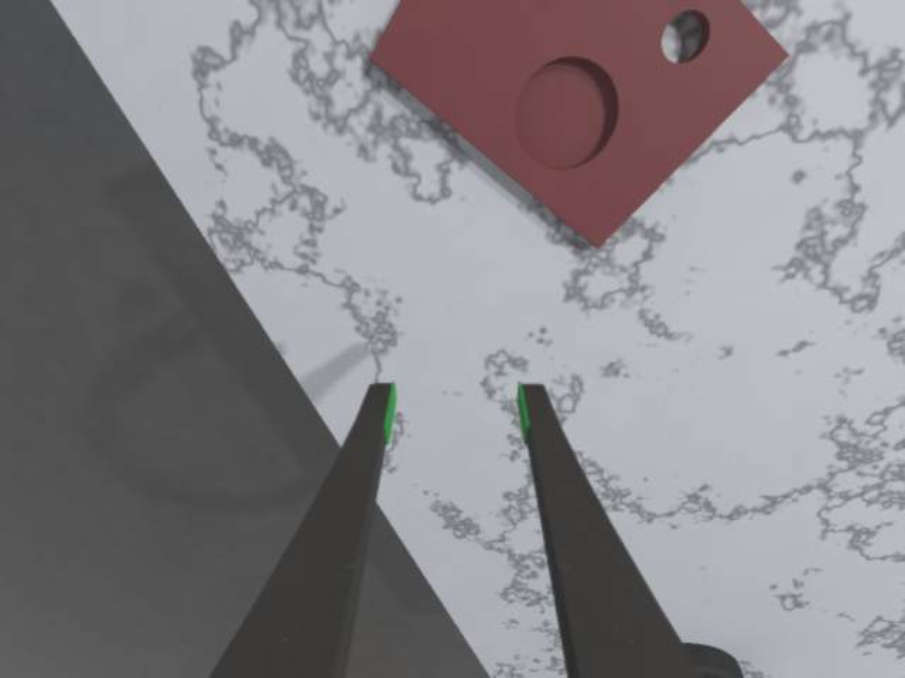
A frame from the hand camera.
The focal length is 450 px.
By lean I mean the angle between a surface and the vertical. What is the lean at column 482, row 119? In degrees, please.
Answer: ~90 deg
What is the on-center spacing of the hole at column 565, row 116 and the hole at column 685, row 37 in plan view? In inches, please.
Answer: ~2 in
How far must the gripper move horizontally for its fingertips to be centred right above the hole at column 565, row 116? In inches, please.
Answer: ~3 in
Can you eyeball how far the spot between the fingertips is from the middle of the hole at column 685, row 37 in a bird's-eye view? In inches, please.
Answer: ~5 in
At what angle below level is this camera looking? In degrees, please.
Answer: ~59 deg
